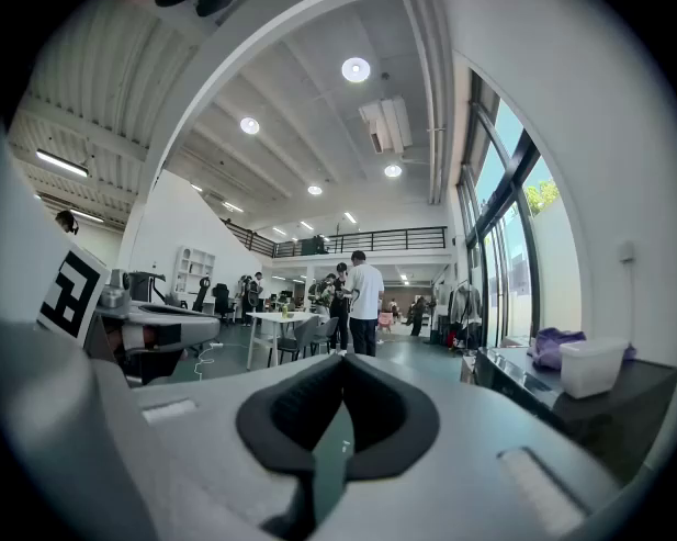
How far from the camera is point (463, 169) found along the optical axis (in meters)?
3.47

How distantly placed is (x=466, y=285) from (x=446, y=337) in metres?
1.71

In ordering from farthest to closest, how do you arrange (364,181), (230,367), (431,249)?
(364,181), (431,249), (230,367)

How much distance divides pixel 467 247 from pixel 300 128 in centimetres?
606.0

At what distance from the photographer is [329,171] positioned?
579.4 centimetres

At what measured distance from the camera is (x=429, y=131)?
2999 mm

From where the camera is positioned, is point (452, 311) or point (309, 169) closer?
point (452, 311)

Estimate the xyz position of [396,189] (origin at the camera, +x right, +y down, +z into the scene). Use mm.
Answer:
(2305, -3247, 5996)

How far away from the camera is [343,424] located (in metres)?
1.08

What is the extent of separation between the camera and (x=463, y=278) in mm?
3868

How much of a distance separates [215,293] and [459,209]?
760.6cm

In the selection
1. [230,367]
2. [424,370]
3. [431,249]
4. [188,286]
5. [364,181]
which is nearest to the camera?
[230,367]

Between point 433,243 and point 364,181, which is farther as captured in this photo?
point 364,181

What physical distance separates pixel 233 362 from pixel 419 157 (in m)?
6.93

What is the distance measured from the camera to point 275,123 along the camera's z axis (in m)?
3.88

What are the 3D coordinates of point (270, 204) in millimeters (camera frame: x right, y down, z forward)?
(-3400, -3283, 7629)

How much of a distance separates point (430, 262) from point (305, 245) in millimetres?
4902

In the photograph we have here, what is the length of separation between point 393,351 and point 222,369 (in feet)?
10.65

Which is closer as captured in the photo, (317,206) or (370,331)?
(370,331)

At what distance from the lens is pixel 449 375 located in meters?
1.91

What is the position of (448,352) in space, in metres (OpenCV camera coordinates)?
(2.423, 1.829, 3.029)

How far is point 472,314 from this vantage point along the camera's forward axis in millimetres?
2837

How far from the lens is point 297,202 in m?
7.18
